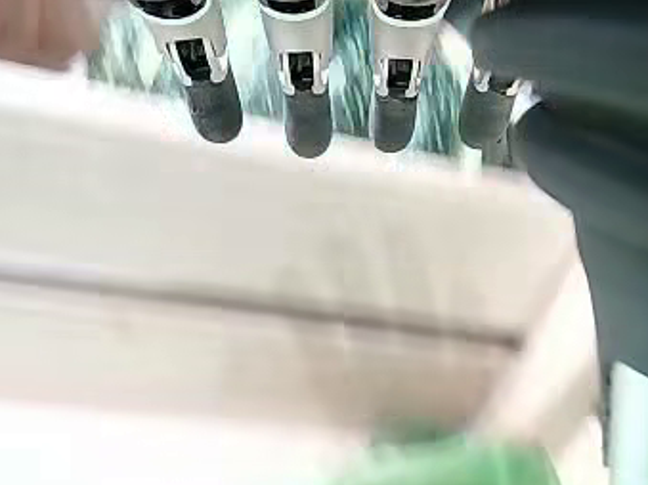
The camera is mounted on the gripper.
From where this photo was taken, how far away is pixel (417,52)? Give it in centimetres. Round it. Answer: It's roughly 15 centimetres from the lens.
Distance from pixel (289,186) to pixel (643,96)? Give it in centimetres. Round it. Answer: 18 centimetres
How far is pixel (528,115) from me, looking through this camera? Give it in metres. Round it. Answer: It's 0.07 metres away.
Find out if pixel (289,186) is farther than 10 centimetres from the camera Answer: Yes
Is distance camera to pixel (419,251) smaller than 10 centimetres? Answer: No
